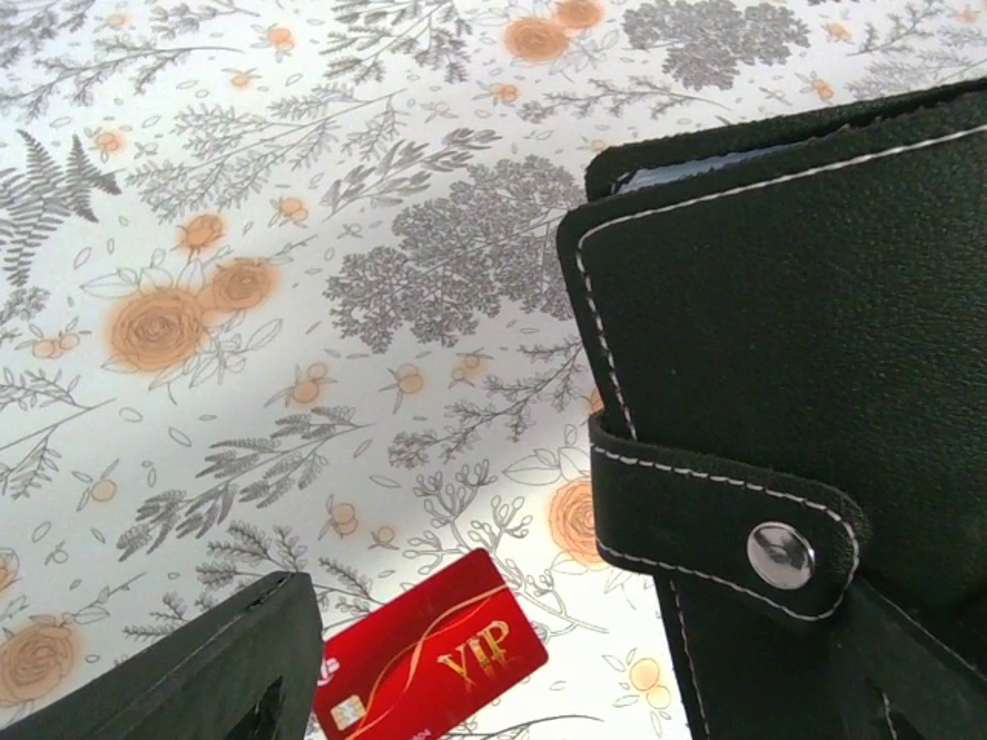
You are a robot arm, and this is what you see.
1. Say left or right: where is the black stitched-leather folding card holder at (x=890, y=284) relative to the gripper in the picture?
right
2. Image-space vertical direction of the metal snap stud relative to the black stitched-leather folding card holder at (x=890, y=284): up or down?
down
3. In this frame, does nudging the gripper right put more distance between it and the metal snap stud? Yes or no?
no
